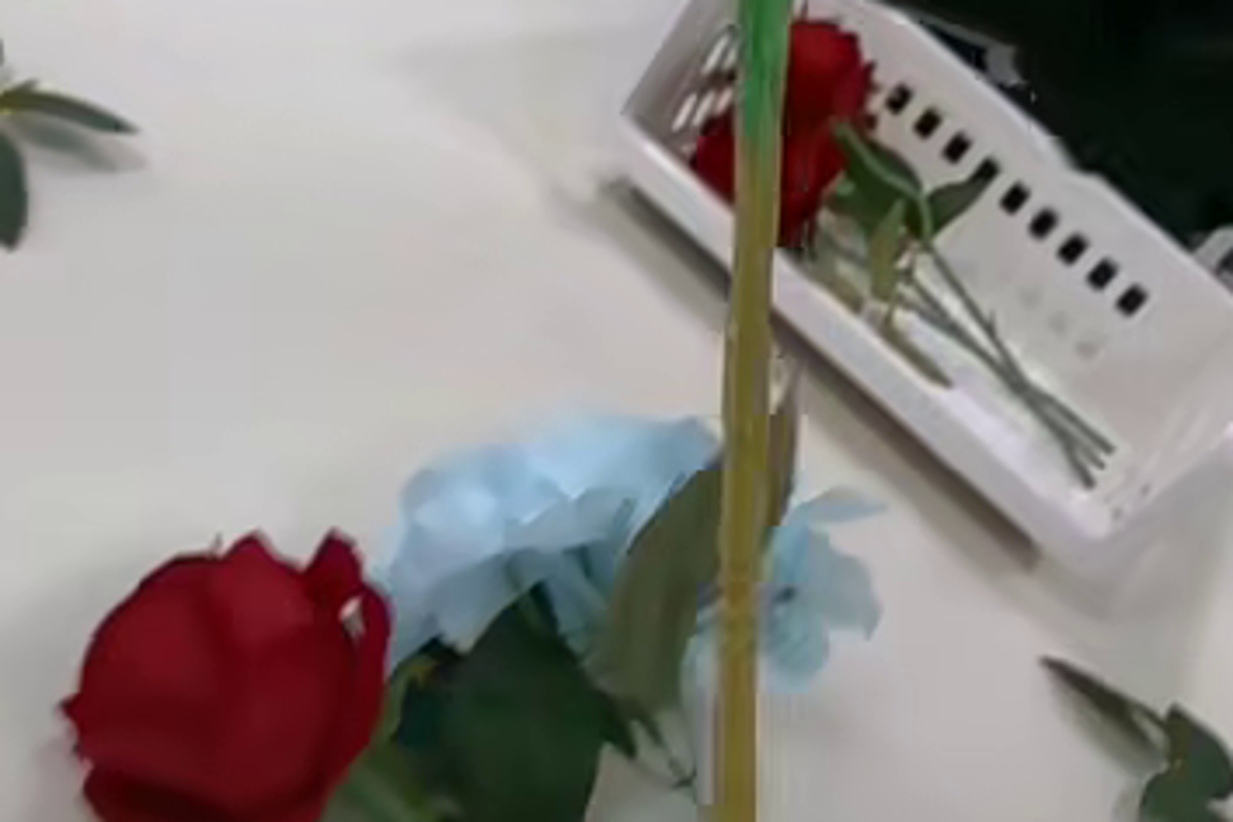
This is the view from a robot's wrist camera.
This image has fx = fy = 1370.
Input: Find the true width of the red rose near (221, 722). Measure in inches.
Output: 3.3 inches.
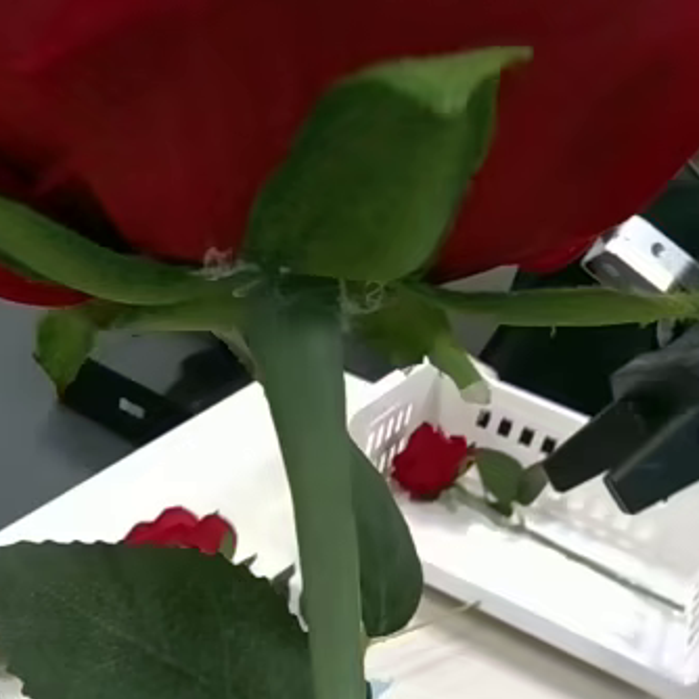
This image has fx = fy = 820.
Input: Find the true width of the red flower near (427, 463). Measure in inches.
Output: 2.4 inches.
